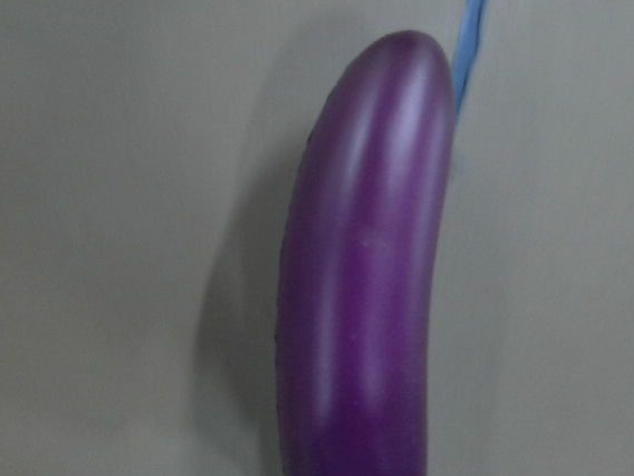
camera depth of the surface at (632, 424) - 7.5 inches
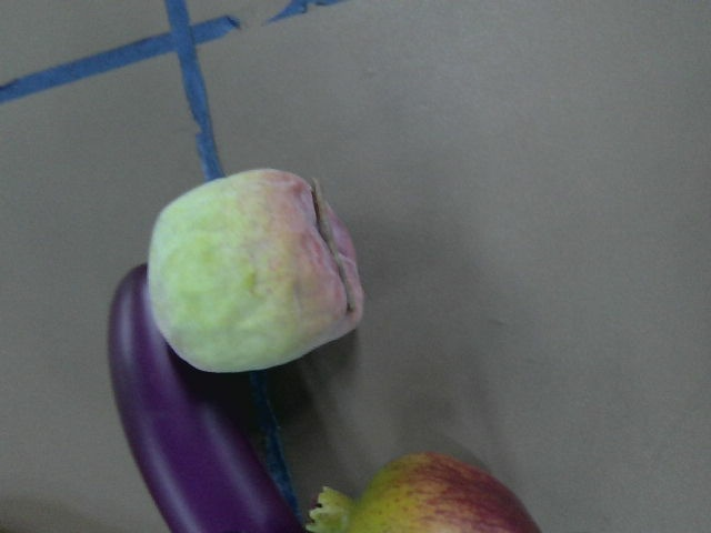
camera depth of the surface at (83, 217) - 9.5 inches
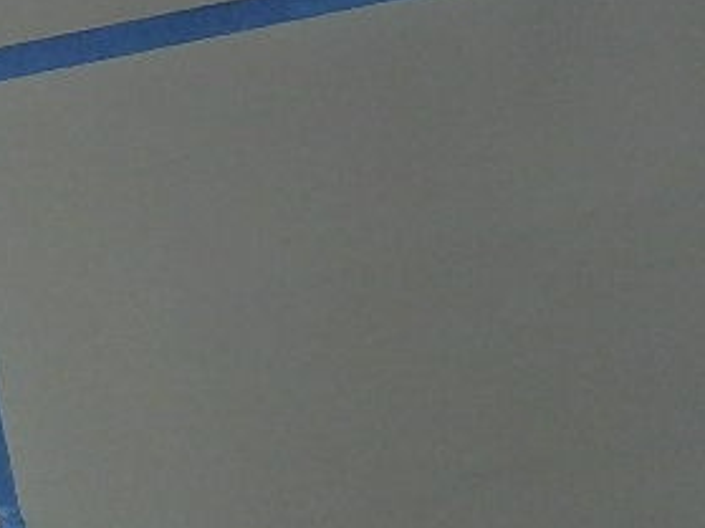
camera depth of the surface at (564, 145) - 14.8 inches
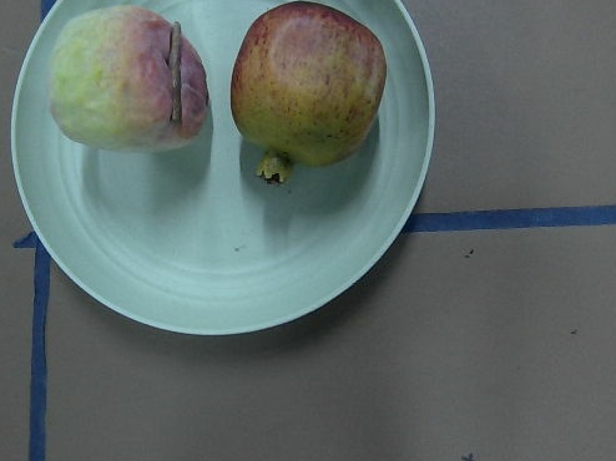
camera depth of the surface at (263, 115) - 10.3 inches
